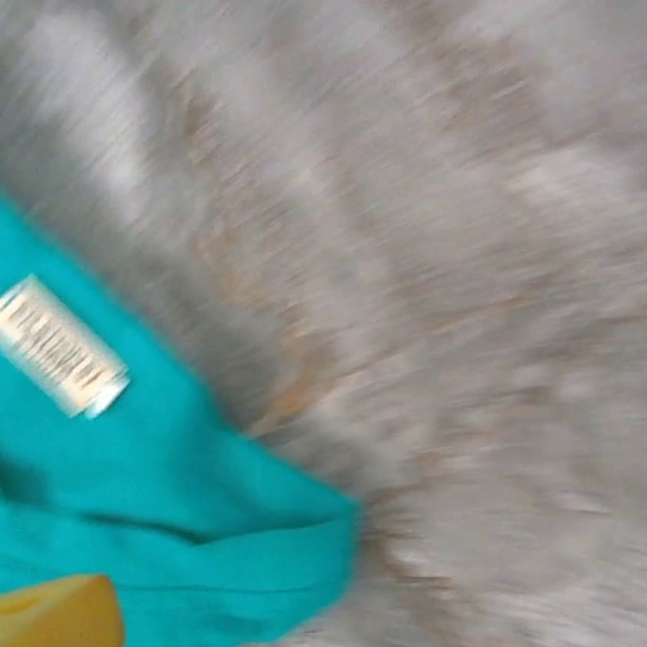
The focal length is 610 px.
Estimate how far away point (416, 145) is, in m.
0.217
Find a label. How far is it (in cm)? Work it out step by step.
Pixel: (28, 325)
Endpoints: (0, 298), (113, 403)
Size in the image = sqrt((113 - 0)**2 + (403 - 298)**2) = 154 px
Real size ~ 4.4 cm
Distance = focal length * real size / size in the image = 610 * 4.4 / 154 = 17.4 cm
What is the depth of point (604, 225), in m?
0.218
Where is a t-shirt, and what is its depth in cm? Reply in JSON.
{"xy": [221, 546], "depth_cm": 15.6}
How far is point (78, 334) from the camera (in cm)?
16.9
